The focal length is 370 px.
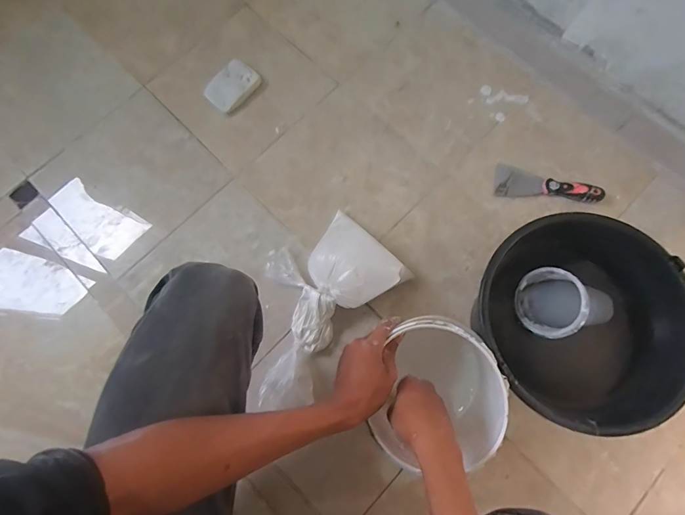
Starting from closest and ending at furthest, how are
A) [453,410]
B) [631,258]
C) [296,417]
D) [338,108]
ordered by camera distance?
[296,417] → [631,258] → [453,410] → [338,108]

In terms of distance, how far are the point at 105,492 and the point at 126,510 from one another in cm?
2.5

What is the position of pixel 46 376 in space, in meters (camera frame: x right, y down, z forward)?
(-0.504, 0.203, 0.627)

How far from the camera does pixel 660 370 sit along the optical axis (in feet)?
1.583

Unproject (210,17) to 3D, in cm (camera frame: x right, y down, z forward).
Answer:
(-27.7, -50.3, 77.2)

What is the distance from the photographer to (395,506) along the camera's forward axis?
593 millimetres

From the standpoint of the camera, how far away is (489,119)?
2.452ft

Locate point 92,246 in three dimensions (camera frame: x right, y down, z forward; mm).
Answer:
(-472, -22, 696)

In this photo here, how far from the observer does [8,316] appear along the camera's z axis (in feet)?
2.173

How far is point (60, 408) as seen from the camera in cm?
62.6

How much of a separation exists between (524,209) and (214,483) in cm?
66.0

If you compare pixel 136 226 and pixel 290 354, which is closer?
pixel 290 354

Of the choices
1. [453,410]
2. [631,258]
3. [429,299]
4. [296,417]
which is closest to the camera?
[296,417]

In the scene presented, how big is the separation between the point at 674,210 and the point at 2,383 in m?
1.263

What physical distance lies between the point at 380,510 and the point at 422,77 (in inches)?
31.55

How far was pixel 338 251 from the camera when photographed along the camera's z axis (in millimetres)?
592

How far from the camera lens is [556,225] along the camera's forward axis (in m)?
0.510

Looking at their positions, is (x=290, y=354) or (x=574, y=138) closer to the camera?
(x=290, y=354)

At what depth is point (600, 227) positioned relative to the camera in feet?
1.666

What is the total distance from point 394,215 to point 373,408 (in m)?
0.380

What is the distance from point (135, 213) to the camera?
0.691 metres

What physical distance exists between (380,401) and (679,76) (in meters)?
0.726

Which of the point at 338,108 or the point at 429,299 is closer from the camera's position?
the point at 429,299
